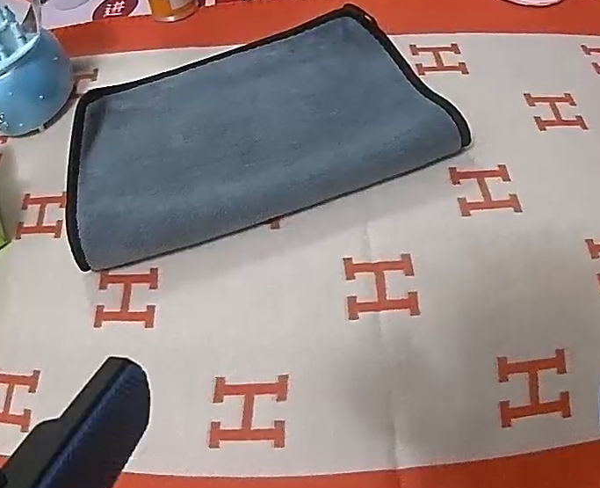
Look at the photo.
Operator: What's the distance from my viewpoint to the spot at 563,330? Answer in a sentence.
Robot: The camera is separated from the spot at 563,330 by 31.3 cm.
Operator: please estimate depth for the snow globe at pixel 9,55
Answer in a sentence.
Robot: The z-distance from the camera to the snow globe at pixel 9,55 is 39.9 cm.
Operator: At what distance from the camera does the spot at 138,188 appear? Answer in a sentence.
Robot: The camera is separated from the spot at 138,188 by 38.6 cm.
